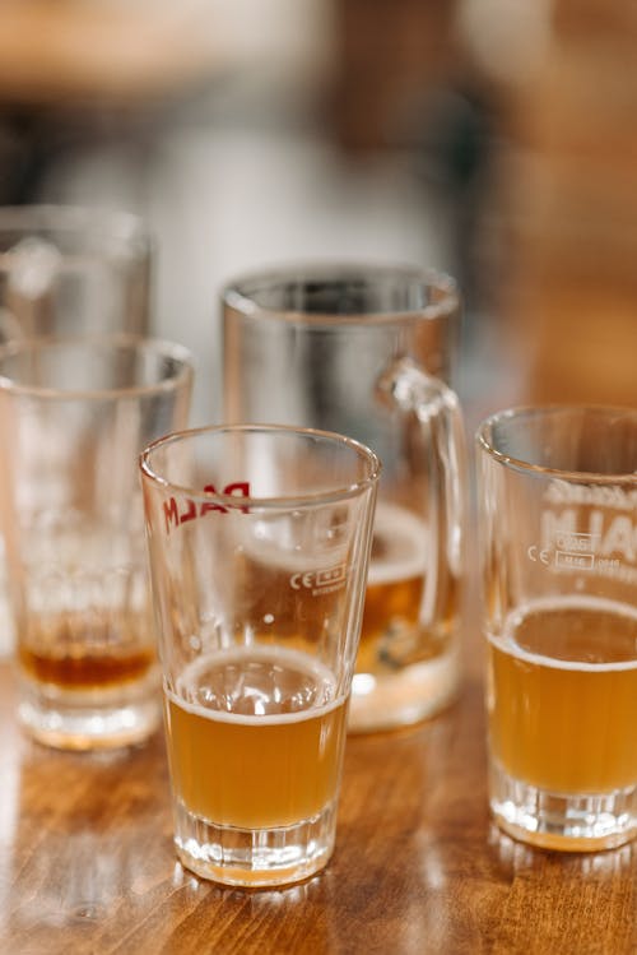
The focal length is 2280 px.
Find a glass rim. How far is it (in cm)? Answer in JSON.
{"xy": [273, 500], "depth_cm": 67.3}
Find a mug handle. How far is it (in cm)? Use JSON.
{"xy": [440, 474], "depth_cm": 82.9}
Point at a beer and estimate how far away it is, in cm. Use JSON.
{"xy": [255, 737], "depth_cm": 69.4}
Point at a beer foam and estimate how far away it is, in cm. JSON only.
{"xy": [250, 656], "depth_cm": 71.2}
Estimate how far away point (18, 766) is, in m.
0.778
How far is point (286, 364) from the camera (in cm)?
83.2
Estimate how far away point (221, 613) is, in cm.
70.8
